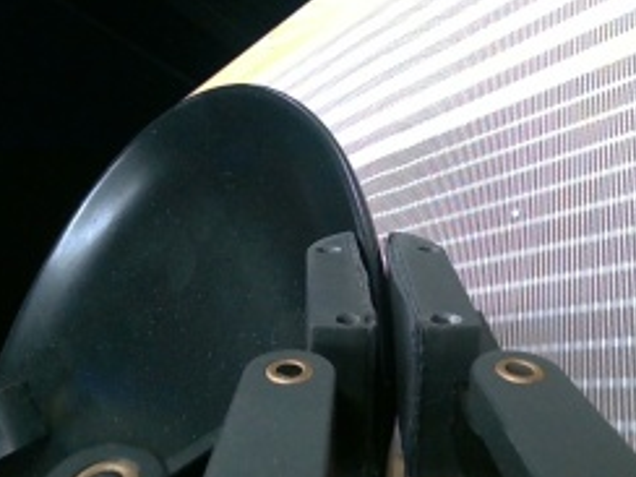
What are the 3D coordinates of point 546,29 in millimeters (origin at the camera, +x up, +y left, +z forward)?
(94, -103, 254)

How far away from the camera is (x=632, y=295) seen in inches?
6.96

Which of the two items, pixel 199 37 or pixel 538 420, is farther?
pixel 199 37

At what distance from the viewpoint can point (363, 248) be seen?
107 millimetres

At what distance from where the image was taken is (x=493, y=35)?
0.280 metres

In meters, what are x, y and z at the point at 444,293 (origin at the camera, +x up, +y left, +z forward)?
(-0.008, -0.019, 0.083)

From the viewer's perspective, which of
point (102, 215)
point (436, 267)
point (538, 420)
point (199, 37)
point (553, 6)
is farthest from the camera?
point (199, 37)

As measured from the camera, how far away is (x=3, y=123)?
1168mm

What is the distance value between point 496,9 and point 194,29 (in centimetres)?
126.3

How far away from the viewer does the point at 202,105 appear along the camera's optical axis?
0.198 metres

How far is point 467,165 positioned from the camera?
0.839 ft

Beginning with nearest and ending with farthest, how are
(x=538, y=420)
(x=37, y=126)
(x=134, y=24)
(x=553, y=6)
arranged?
1. (x=538, y=420)
2. (x=553, y=6)
3. (x=37, y=126)
4. (x=134, y=24)

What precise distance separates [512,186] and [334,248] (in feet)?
0.501

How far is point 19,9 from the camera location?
117.8 cm

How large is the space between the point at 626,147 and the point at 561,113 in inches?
1.41

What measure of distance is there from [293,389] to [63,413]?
0.170 m

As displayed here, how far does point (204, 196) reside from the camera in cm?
19.5

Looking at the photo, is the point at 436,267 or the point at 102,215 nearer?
the point at 436,267

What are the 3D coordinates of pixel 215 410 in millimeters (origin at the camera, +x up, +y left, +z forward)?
(-49, 29, 162)

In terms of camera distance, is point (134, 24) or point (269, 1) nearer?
point (134, 24)

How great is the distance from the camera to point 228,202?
0.607 ft

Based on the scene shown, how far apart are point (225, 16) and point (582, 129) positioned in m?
1.385

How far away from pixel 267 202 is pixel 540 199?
11.2 centimetres
